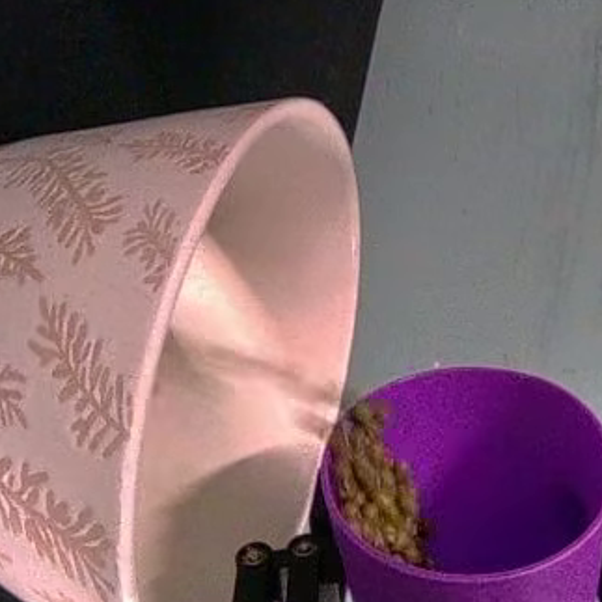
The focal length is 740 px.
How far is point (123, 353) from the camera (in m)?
0.120
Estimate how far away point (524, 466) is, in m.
0.160
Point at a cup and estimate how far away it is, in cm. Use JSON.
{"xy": [511, 461], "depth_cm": 16.1}
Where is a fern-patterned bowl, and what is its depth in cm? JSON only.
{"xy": [97, 345], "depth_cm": 12.2}
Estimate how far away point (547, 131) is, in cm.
78.0
